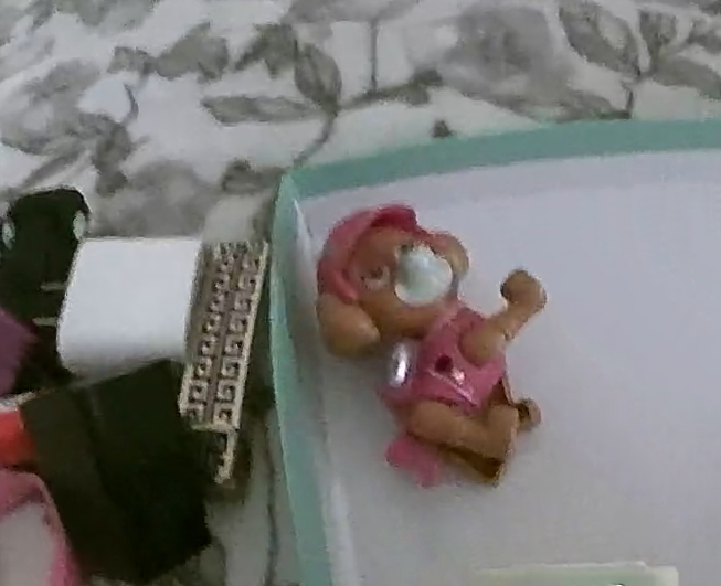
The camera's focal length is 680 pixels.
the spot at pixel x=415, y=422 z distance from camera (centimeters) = 16.1
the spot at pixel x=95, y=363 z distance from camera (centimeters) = 19.0
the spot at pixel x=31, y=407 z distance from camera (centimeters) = 15.8
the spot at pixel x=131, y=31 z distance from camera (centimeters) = 32.6
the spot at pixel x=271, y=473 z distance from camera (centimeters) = 18.4
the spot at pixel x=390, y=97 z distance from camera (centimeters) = 25.6
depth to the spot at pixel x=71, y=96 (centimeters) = 30.1
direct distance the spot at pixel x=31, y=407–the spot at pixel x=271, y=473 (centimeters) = 7.0
